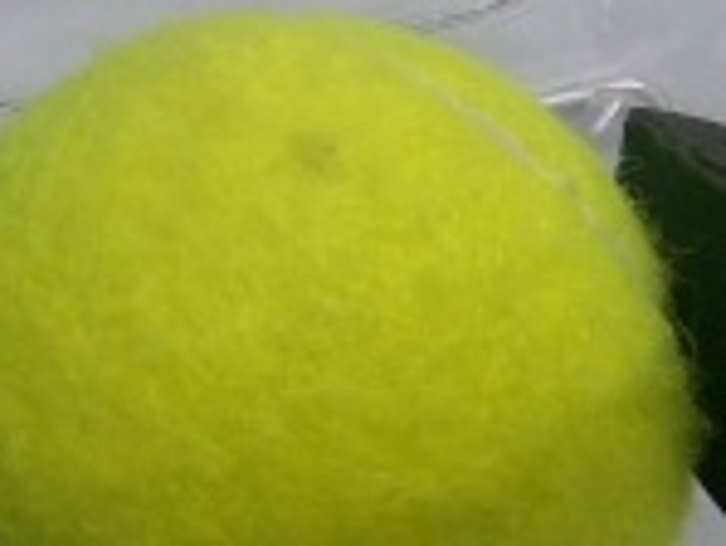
How far is the spot at (x=56, y=314) from where the picture was taken in metres? Answer in a sentence.
The spot at (x=56, y=314) sits 0.081 m from the camera.
Checking: how far is the spot at (x=124, y=348) from my camera right now in metres? Answer in a sentence.
The spot at (x=124, y=348) lies at roughly 0.078 m from the camera.
what is distance of the spot at (x=12, y=475) to the camera
In metres, please. Answer in a sentence.
The image puts the spot at (x=12, y=475) at a depth of 0.080 m.
Camera-to-spot at (x=133, y=236) range in metres? Answer in a sentence.
From the lens, the spot at (x=133, y=236) is about 0.081 m away.
How much is the distance from the spot at (x=133, y=236) to the spot at (x=124, y=348) in metres? Answer in a sentence.
Measured in 3D, the distance from the spot at (x=133, y=236) to the spot at (x=124, y=348) is 0.009 m.
What is the distance between the camera and the spot at (x=95, y=480) in metres? Answer in a sentence.
The scene depth at the spot at (x=95, y=480) is 0.077 m.
How far does the spot at (x=416, y=221) lie from the point of view of this shot in metres? Answer in a sentence.
The spot at (x=416, y=221) has a depth from the camera of 0.082 m.
